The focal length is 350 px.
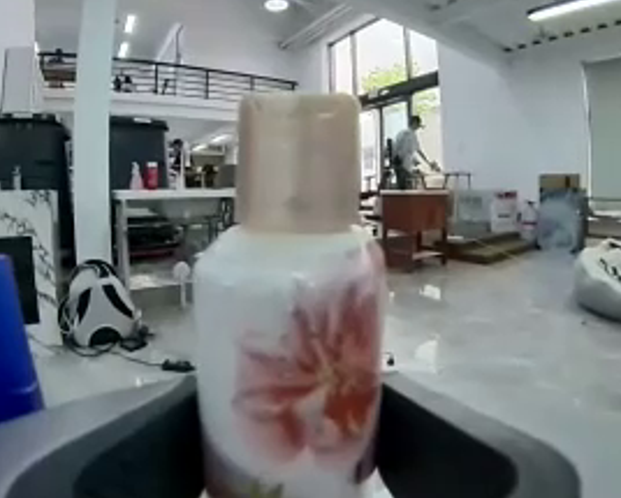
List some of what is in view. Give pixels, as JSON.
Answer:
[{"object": "bottle", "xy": [293, 411]}]

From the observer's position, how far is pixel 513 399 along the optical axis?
1.19 meters

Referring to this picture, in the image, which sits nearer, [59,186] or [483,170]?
[59,186]

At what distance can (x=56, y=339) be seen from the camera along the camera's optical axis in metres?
1.49

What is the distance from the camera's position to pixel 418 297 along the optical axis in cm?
251.0

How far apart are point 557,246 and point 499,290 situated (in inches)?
89.36

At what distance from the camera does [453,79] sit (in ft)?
17.25

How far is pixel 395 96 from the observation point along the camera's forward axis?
261.52 inches

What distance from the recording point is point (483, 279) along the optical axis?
291.5cm

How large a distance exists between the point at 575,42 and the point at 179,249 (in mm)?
5561

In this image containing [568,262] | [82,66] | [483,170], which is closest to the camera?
[82,66]

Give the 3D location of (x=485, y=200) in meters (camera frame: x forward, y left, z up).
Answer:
(4.770, -2.553, 0.670)

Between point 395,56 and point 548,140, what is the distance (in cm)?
362.4

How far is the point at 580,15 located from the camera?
3.09 metres

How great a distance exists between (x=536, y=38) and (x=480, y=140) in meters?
1.76

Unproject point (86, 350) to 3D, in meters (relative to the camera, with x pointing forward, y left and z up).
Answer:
(1.567, 1.121, -0.541)

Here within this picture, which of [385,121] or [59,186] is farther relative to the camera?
[385,121]

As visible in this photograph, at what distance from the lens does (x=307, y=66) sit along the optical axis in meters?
8.29
